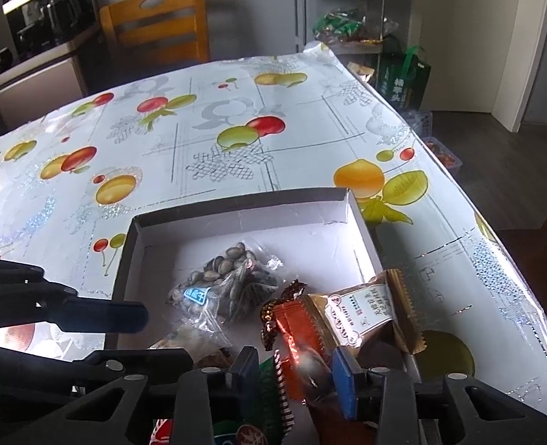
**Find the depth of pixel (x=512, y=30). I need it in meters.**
1.58 metres.

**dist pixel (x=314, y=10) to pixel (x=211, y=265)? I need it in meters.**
1.36 metres.

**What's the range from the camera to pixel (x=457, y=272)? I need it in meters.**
0.25 metres.

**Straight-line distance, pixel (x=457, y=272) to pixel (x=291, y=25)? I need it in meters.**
1.45 metres.

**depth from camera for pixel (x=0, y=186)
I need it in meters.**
0.46 metres.

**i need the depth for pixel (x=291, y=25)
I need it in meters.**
1.37 metres.

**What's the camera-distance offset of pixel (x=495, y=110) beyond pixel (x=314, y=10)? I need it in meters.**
0.73 metres.

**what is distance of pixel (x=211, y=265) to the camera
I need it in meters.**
0.28 metres.

